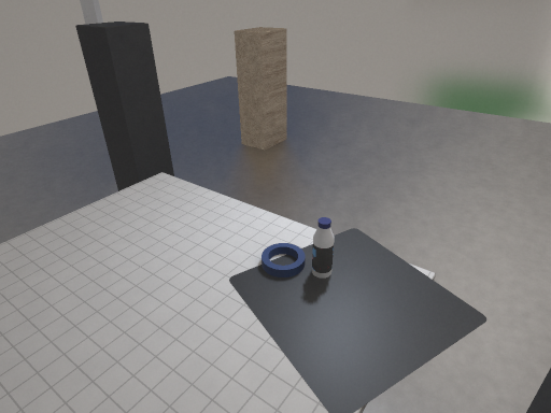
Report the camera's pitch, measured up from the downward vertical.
60 deg
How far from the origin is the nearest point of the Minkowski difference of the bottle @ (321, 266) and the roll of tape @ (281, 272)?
2 centimetres
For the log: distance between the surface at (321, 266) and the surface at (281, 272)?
10 centimetres
